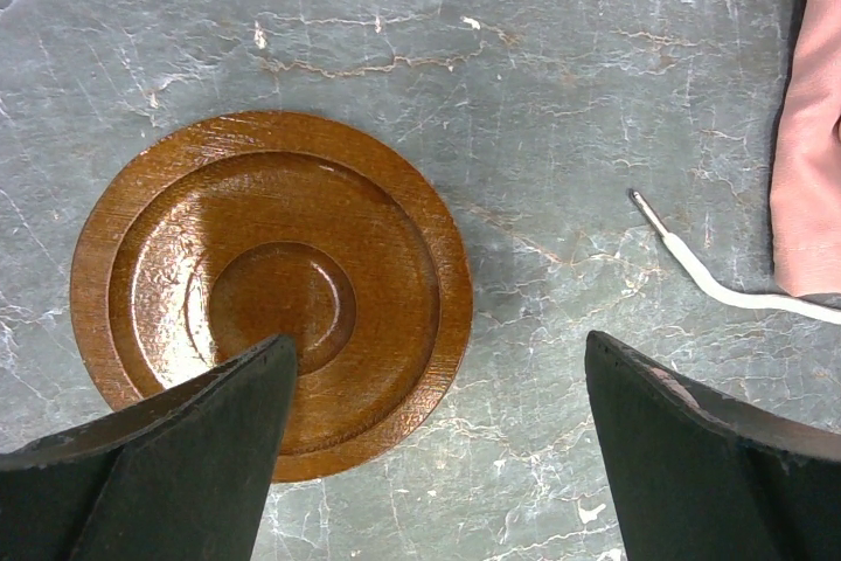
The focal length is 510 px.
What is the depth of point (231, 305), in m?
0.142
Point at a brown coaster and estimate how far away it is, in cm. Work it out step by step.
Location: (272, 228)
Edge pixels: (95, 207), (456, 368)
Size in pixels = √((456 - 95)² + (368 - 207)²) = 395 px
Real size ≈ 10.9 cm
Distance = focal length × real size / size in pixels = 510 × 10.9 / 395 = 14.1 cm
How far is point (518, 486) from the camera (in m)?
0.185
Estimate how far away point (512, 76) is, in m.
0.151
